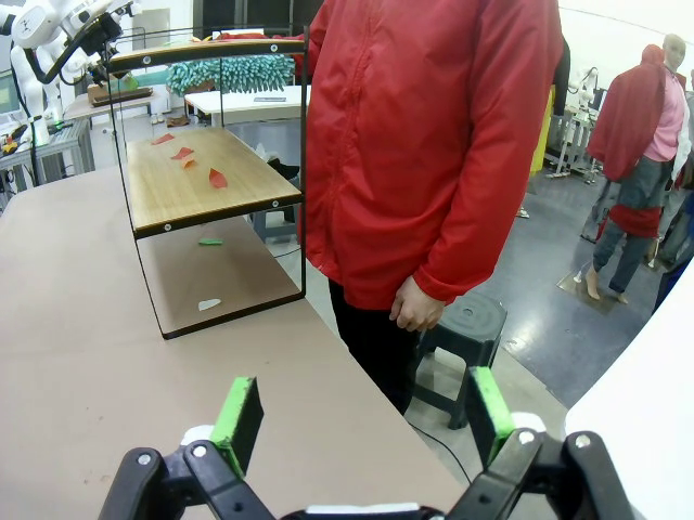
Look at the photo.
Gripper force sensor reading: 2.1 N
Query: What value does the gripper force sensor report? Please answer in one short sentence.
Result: The gripper force sensor reports 2.1 N.
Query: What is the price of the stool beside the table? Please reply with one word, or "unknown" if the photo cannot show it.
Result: Unknown
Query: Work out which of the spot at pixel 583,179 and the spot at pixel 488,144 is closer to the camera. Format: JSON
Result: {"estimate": "spot at pixel 488,144"}
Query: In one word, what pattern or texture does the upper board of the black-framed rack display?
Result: Woodgrain
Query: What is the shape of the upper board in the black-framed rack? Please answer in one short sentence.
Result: The upper board is rectangular.
